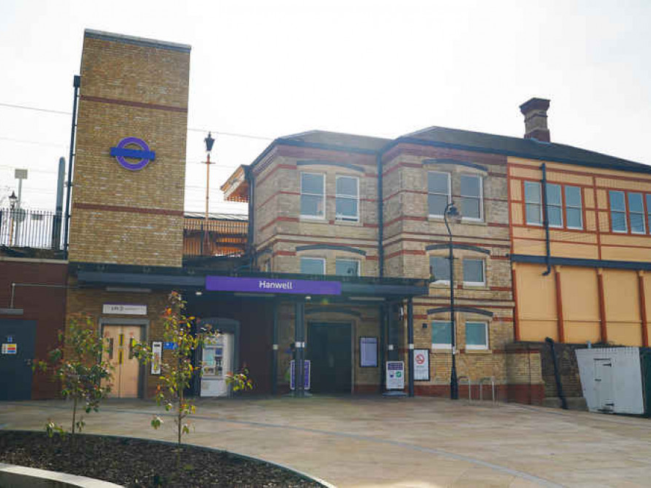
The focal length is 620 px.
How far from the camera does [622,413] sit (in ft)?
71.5

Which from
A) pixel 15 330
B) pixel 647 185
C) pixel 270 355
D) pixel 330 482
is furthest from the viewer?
pixel 647 185

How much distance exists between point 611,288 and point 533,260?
171 inches

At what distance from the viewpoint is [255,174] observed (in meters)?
28.3

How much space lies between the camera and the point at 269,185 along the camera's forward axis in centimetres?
2601

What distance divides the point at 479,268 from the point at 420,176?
15.1 feet

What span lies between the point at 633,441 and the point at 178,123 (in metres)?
16.5

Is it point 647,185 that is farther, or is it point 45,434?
point 647,185

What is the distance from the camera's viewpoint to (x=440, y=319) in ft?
79.8

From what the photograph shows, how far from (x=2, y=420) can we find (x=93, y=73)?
477 inches

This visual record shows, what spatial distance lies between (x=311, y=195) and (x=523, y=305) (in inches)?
391

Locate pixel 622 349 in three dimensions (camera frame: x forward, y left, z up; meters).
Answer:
(21.92, -10.59, -3.75)

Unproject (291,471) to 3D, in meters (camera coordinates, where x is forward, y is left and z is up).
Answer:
(8.54, 0.47, -3.13)

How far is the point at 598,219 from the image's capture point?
2787cm

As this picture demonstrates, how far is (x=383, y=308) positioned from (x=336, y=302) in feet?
6.49

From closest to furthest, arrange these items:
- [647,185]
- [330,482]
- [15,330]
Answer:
[330,482] < [15,330] < [647,185]

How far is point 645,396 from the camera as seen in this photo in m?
20.9

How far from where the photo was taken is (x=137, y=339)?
64.8 feet

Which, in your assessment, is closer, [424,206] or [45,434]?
[45,434]

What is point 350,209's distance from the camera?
2574 cm

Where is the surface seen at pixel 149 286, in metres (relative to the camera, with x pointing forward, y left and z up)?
(19.63, 5.53, -1.33)

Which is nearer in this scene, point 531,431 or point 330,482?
point 330,482

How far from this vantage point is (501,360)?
24.9 metres
